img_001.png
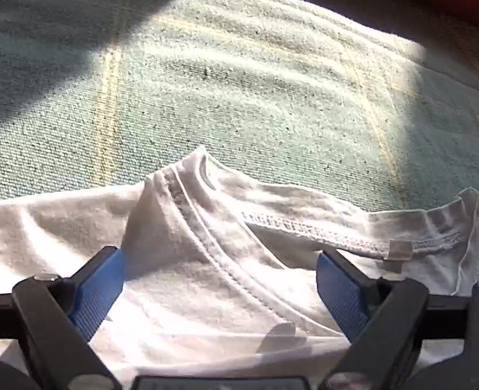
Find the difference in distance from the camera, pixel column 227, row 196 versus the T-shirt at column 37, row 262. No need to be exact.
5 centimetres
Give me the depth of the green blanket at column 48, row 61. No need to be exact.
19 centimetres
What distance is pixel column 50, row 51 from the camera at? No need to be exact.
20 centimetres
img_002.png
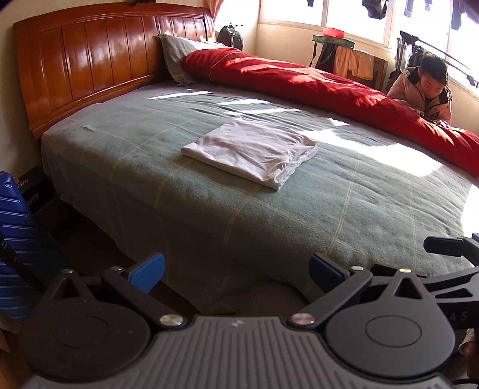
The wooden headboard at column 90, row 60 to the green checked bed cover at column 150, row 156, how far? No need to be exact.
78 centimetres
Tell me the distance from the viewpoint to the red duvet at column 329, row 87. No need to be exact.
84 centimetres
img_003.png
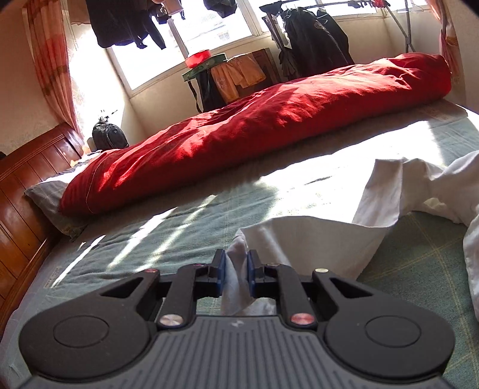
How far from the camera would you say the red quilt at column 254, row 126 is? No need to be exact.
63 centimetres
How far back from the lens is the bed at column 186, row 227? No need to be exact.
50 centimetres
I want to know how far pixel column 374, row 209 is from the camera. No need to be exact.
24 centimetres
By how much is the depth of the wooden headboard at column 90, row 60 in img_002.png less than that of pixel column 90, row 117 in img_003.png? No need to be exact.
83 centimetres
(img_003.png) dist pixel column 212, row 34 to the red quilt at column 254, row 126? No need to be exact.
203 centimetres
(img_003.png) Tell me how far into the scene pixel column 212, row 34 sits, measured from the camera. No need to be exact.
187 centimetres
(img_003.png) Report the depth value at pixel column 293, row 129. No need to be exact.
59 centimetres
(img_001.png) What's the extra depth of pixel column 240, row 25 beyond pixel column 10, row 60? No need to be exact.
8 centimetres
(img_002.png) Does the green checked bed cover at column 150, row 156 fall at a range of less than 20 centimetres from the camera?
No
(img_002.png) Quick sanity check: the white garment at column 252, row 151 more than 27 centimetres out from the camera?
Yes
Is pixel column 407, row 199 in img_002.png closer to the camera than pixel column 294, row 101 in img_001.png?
No
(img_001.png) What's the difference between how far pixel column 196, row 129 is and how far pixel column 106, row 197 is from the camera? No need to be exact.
4 centimetres
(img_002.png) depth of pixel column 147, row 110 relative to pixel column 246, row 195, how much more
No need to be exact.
32 centimetres
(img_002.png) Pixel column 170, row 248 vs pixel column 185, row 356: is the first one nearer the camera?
No
